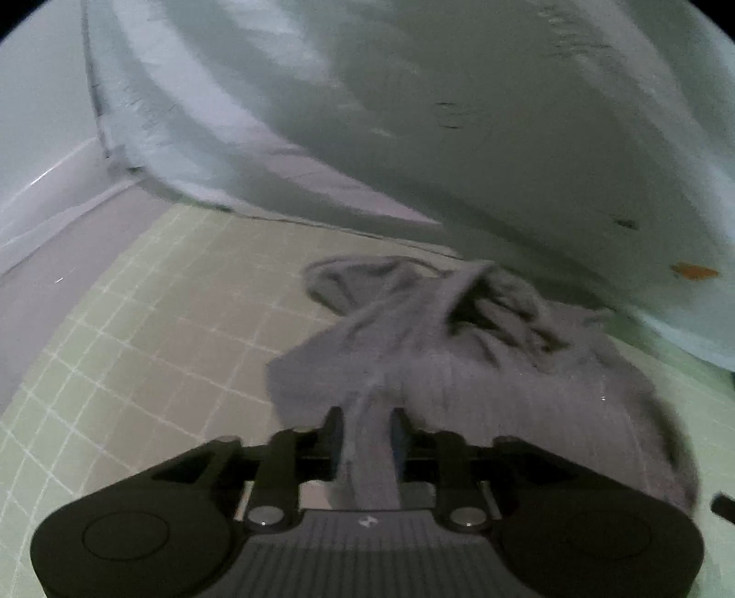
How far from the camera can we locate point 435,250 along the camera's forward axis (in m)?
0.394

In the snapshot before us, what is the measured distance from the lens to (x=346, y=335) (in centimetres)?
29.4

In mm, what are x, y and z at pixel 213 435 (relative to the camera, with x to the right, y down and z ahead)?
(-110, 77, 221)

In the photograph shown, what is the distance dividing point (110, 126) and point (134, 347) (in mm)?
432

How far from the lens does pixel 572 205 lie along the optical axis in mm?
308

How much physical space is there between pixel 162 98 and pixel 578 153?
50.7 cm

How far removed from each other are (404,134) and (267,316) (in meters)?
0.224

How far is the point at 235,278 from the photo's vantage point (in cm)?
31.8

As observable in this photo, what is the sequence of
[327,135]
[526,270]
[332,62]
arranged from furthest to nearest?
[526,270]
[327,135]
[332,62]

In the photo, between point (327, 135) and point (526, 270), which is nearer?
point (327, 135)

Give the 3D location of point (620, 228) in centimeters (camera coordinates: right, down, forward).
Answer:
(29.9, -11.7, 30.4)

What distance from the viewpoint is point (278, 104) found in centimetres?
31.0

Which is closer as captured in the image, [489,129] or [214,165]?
[489,129]

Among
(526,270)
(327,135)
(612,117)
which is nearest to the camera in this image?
(612,117)

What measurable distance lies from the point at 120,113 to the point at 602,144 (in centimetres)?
64.0

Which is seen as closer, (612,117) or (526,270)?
(612,117)

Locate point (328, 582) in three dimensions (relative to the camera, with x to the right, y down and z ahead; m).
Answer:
(-0.006, 0.039, 0.041)

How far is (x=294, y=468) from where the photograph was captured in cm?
7.7

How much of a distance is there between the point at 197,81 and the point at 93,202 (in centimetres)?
22.9

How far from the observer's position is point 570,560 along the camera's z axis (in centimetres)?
3.9

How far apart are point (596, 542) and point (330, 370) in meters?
0.239

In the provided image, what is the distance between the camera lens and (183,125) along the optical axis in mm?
347

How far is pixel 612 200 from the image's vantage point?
10.98 inches
